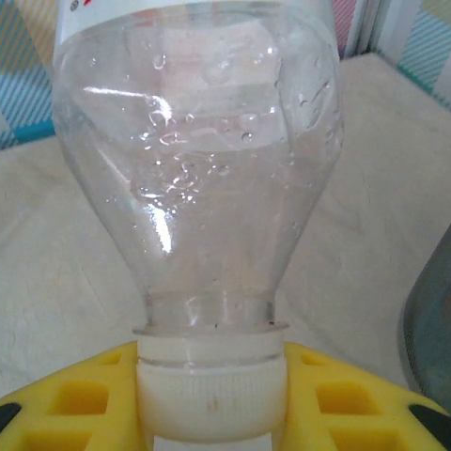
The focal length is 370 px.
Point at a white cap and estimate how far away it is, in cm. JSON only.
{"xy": [210, 389], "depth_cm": 6.4}
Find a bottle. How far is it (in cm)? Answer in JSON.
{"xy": [198, 119], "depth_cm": 8.3}
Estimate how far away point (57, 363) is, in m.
0.341
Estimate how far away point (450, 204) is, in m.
0.427
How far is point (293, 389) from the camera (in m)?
0.070
